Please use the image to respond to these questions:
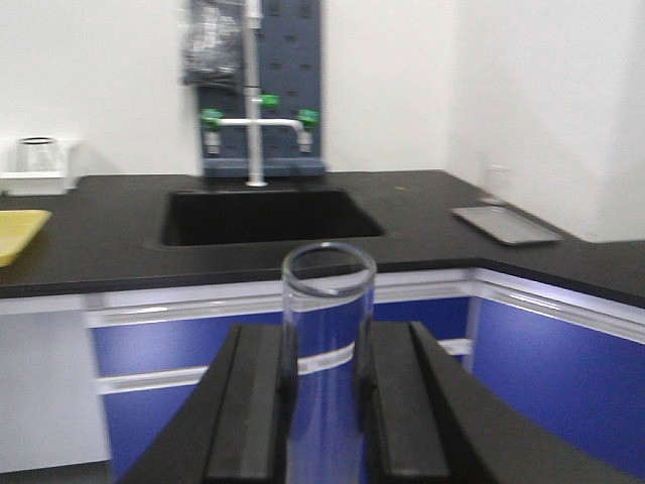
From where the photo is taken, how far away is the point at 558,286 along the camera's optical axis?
38.19 inches

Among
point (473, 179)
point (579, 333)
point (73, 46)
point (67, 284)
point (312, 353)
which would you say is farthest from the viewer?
point (473, 179)

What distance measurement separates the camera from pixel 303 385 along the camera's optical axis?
10.4cm

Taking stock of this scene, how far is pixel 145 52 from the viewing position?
4.738 feet

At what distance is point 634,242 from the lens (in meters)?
1.130

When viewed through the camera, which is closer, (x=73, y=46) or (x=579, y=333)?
(x=579, y=333)

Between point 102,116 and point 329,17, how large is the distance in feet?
2.426

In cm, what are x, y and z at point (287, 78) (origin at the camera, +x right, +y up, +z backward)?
(-10.3, 45.6, -152.9)

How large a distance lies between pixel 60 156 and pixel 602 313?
4.296 ft

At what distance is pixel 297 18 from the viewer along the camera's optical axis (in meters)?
1.479

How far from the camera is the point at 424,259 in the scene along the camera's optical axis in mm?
1018

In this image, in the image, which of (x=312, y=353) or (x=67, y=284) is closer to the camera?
(x=312, y=353)

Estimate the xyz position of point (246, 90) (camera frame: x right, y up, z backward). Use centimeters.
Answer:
(-22.5, 41.0, -149.7)

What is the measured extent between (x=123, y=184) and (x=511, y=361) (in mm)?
1127

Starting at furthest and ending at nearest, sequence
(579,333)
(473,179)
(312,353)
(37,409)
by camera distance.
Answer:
(473,179), (37,409), (579,333), (312,353)

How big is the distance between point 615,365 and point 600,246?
26.4 centimetres

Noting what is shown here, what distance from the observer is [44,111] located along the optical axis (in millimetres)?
1433

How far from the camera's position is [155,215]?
3.947ft

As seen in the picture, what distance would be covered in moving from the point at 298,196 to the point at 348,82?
427mm

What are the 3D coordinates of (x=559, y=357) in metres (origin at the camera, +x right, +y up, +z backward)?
(0.488, -0.268, -1.026)

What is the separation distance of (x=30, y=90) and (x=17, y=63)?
0.076 metres

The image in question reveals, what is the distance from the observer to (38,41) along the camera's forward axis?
4.500ft
